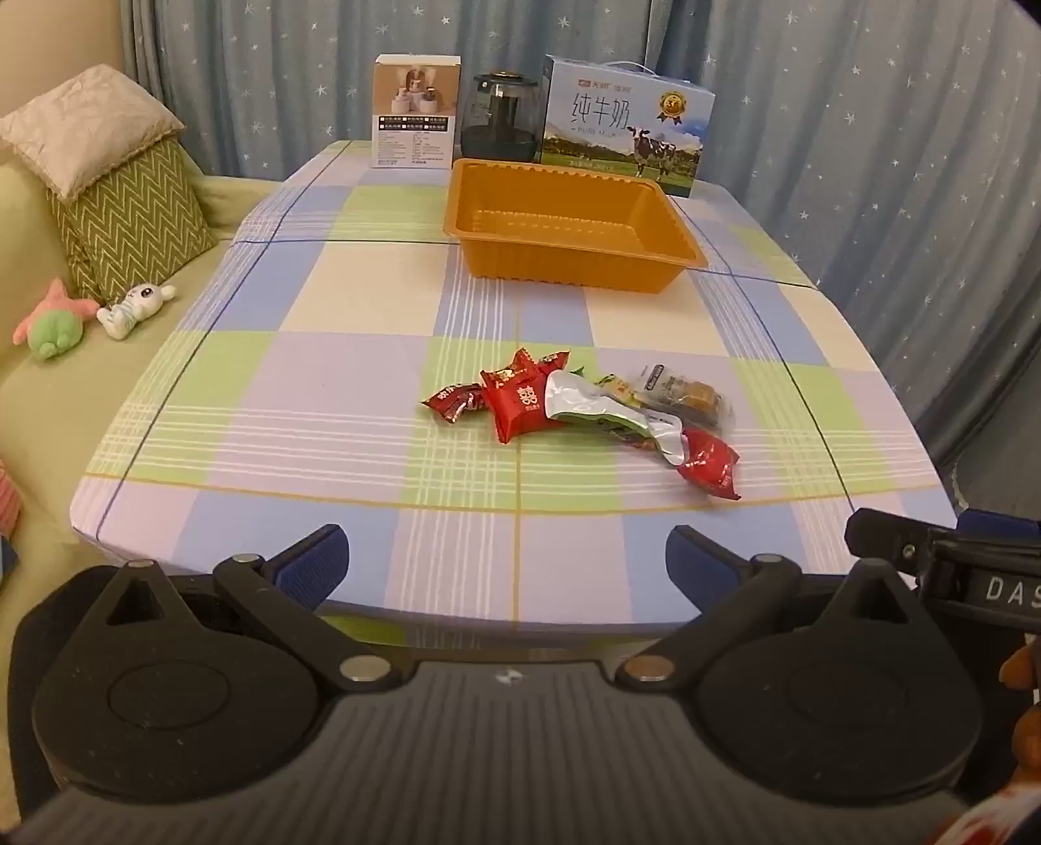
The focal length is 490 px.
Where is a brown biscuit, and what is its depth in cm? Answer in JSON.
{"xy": [684, 394], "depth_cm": 37.1}
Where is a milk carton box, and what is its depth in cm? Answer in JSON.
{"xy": [625, 124], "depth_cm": 67.1}
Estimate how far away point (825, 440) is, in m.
0.390
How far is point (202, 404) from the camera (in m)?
0.344
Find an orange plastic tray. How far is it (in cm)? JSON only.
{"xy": [573, 228], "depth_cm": 59.4}
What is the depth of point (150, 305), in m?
0.860
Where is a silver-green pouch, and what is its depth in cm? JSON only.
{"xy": [586, 407], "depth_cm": 34.9}
